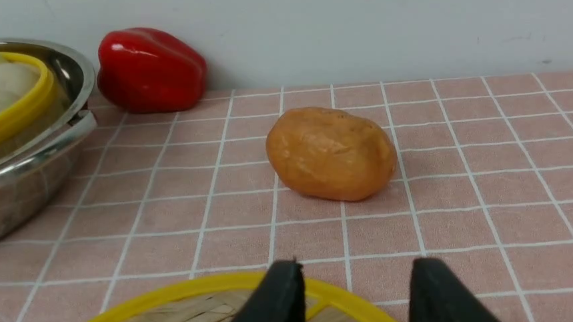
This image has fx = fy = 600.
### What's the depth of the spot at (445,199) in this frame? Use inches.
Around 15.1 in

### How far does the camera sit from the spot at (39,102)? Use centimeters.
Around 40.4 cm

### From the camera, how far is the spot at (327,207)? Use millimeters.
Around 389 mm

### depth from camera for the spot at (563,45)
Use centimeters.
Around 50.8 cm

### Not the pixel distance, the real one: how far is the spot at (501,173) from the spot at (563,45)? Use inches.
Around 7.1 in

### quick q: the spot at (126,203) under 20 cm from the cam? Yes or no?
No

